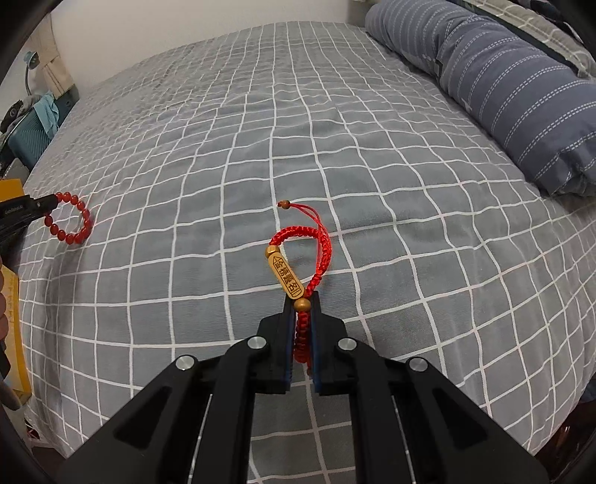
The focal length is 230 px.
**Given the surface at (351, 344) and the surface at (136, 246), return the one farther from the camera.**
the surface at (136, 246)

**Given the surface at (429, 289) and the surface at (316, 225), return the one farther from the camera.**
the surface at (316, 225)

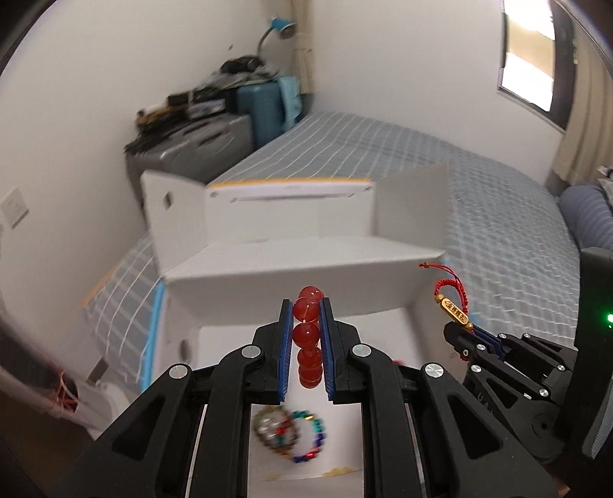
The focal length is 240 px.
**Given the surface at (421, 101) and the surface at (504, 220), return the one farther from the camera.**
the surface at (421, 101)

**Given the surface at (365, 374) and the surface at (195, 230), return the one farther from the camera.**
the surface at (195, 230)

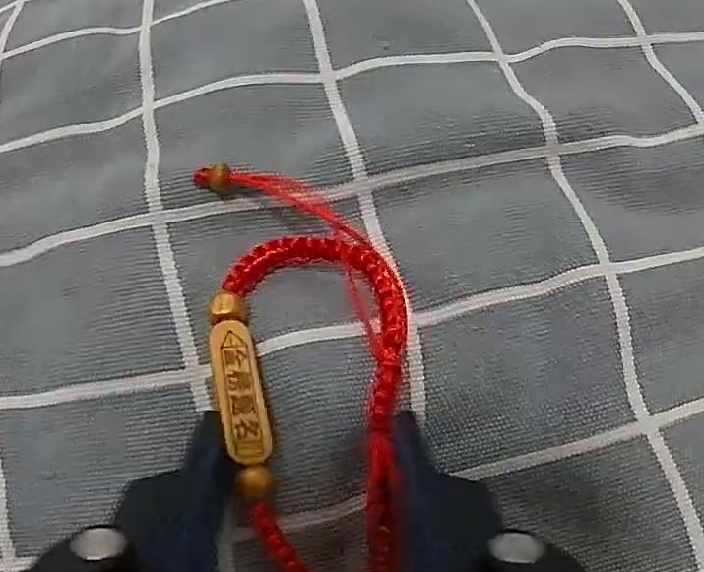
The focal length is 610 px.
**Given the surface at (144, 7) and the surface at (373, 413), return the one farther from the camera.**
the surface at (144, 7)

**Given the surface at (247, 127) and the surface at (254, 338), return the one farther from the camera.**
the surface at (247, 127)

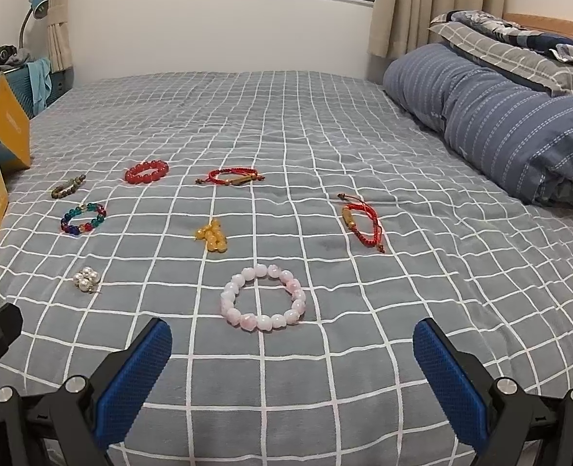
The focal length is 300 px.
**Given the surface at (213, 82) and the surface at (455, 152), return the one farther from the camera.**
the surface at (213, 82)

**Given the surface at (125, 86) and the surface at (497, 61), return the one farther from the camera.**
the surface at (125, 86)

